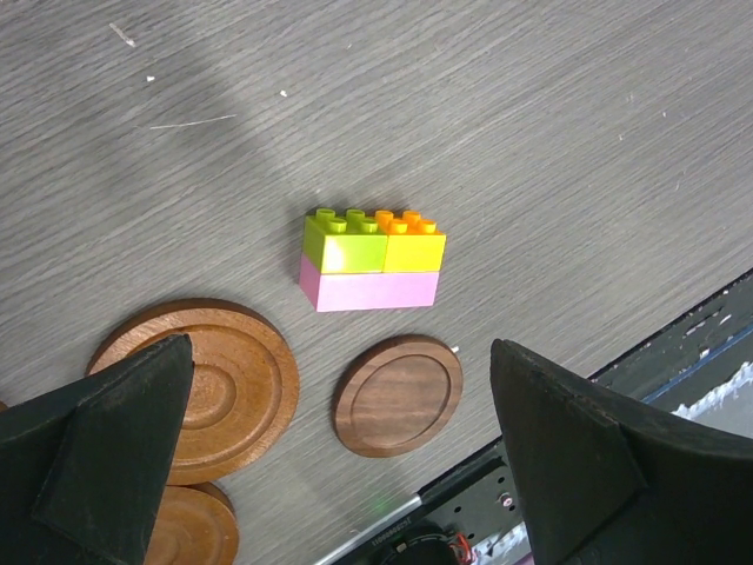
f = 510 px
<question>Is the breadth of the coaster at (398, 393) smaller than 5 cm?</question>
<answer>no</answer>
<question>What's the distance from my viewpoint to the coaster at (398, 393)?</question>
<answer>It's 31.8 cm away.</answer>
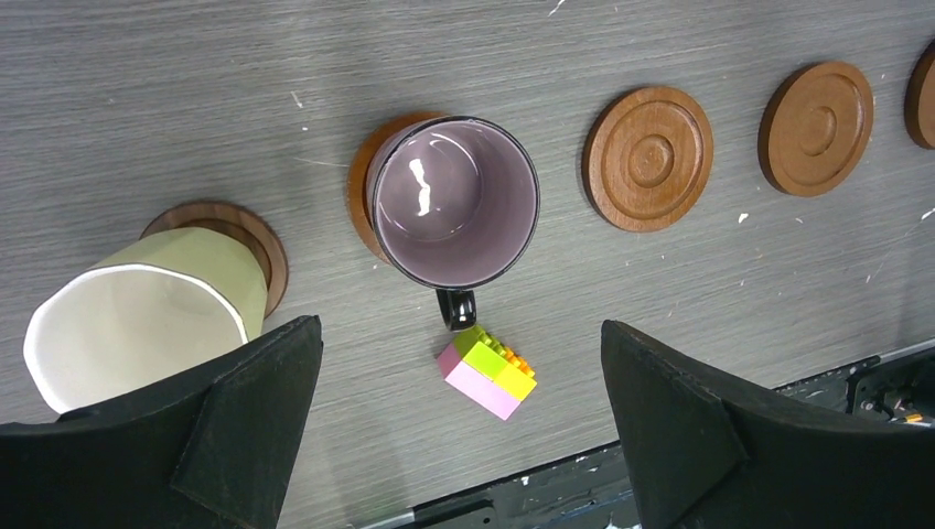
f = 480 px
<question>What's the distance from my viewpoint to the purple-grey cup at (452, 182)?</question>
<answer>It's 33.1 cm away.</answer>
